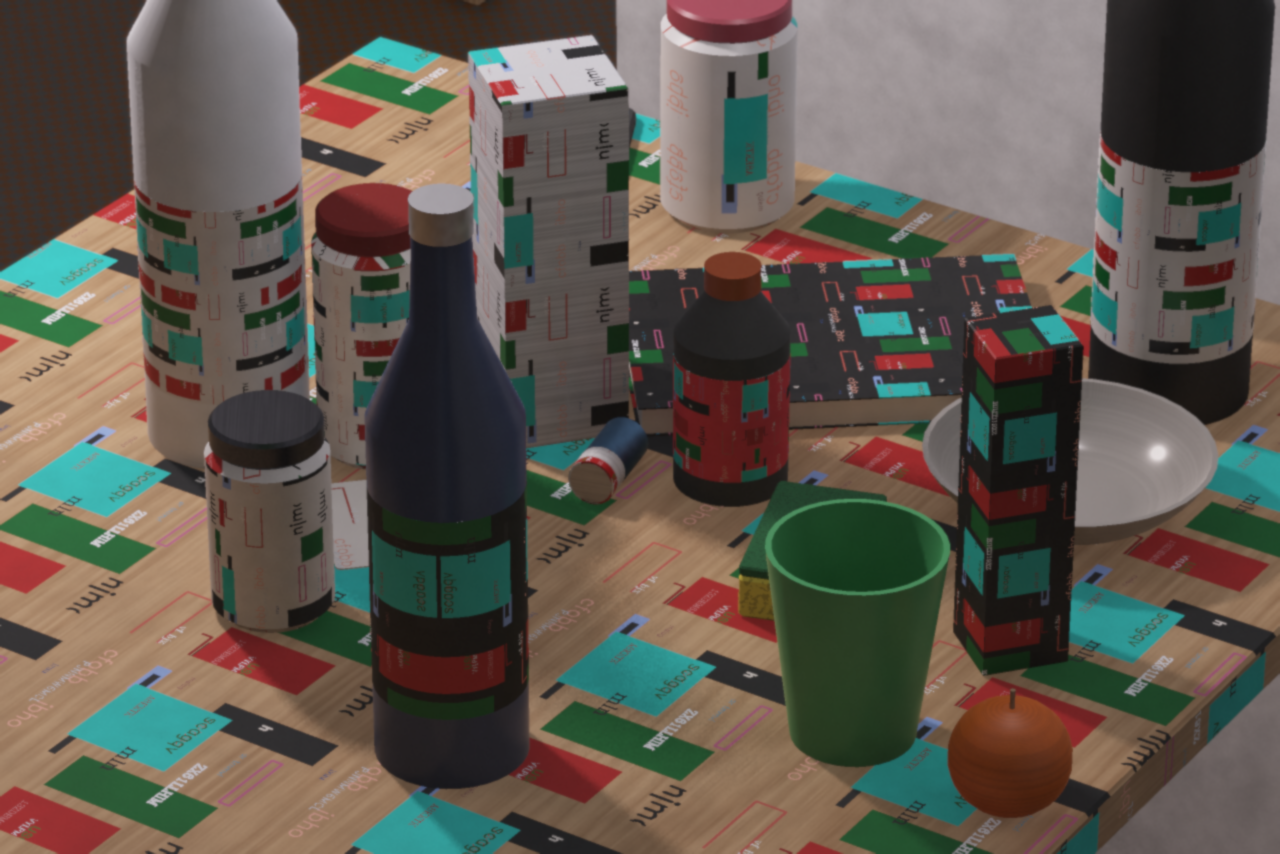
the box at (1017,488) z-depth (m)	2.55
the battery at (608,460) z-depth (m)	2.74
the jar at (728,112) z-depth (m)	2.97
